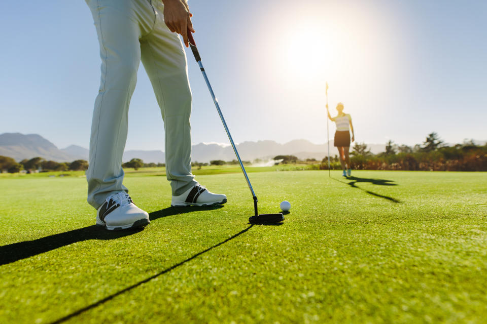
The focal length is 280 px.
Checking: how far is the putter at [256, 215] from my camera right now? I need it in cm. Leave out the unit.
104.2

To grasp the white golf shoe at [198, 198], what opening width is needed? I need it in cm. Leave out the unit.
10.8

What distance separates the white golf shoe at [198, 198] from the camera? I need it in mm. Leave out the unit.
1388

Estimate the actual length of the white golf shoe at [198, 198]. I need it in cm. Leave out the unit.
27.4

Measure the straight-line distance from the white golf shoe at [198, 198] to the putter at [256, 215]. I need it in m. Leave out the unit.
0.440

